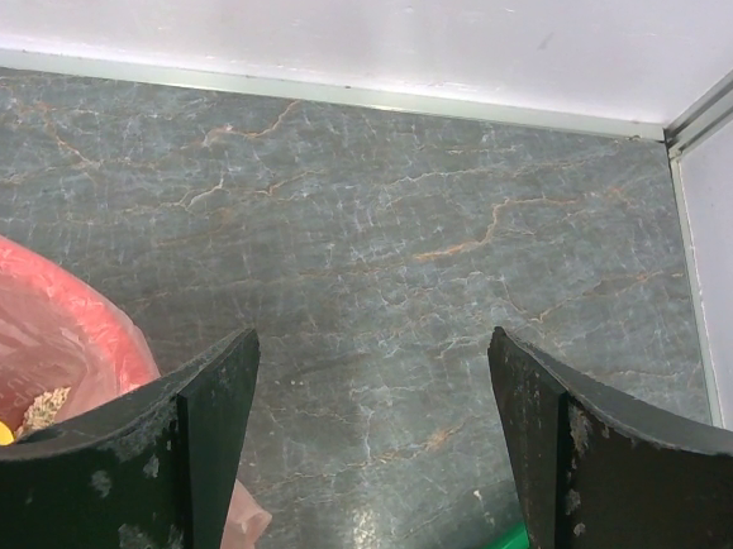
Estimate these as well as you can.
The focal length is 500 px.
Of the point at (727, 310) and the point at (295, 444), the more remote from the camera is the point at (727, 310).
Looking at the point at (1, 347) and the point at (414, 228), what sits nearer the lens is the point at (1, 347).
The point at (472, 519) has a depth from the camera of 41.0 centimetres.
As the crow flies, the point at (414, 228) to the point at (472, 519) is 26.7 centimetres.
Measured from the camera, the point at (261, 43) is 49.6 centimetres away.
The estimated distance from the point at (295, 444) to the point at (727, 310) is 46.6 centimetres.
The segment joining the point at (261, 43) and the point at (1, 347) has a length of 35.5 centimetres.
The point at (403, 19) is at a depth of 46.1 centimetres.
